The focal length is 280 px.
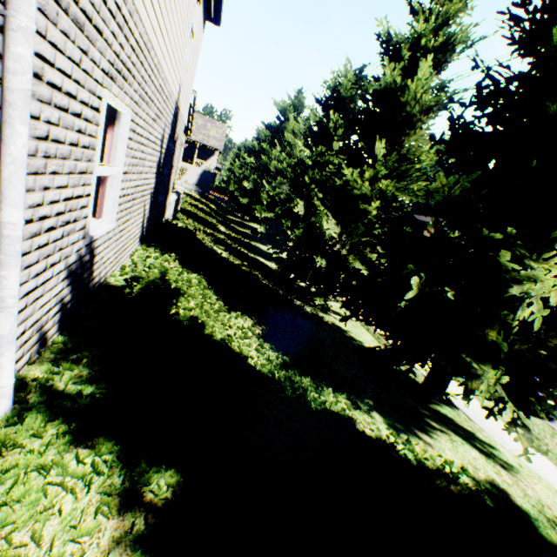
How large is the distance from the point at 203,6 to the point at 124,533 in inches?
431

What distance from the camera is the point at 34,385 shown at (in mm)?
2322

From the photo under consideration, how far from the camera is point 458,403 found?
730 cm

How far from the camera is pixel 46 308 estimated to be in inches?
101

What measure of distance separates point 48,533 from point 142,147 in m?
4.85

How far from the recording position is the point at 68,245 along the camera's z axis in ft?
8.88

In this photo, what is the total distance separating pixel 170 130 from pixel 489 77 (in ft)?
22.6

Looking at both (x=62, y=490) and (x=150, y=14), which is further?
(x=150, y=14)

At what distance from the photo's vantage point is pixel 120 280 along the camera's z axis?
445 cm

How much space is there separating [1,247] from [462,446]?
19.6ft

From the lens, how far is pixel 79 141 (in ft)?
8.04

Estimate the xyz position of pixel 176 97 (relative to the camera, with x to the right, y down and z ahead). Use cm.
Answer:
(-248, -440, 675)

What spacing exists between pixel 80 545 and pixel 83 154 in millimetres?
2940

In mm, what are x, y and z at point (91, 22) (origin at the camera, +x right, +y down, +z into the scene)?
(-1474, -2024, 2199)

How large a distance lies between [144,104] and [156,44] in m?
0.84

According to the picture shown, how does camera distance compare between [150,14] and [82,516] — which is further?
[150,14]

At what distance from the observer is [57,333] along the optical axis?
2922 millimetres

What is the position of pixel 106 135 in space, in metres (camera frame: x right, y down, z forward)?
(-2.71, -2.26, 4.39)

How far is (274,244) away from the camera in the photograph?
51.2ft

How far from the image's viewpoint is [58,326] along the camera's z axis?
9.60ft

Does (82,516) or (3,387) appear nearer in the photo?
(82,516)

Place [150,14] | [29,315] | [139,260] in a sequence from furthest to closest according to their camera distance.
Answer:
[139,260] > [150,14] > [29,315]

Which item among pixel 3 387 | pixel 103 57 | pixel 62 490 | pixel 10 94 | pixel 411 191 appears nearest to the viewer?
pixel 10 94
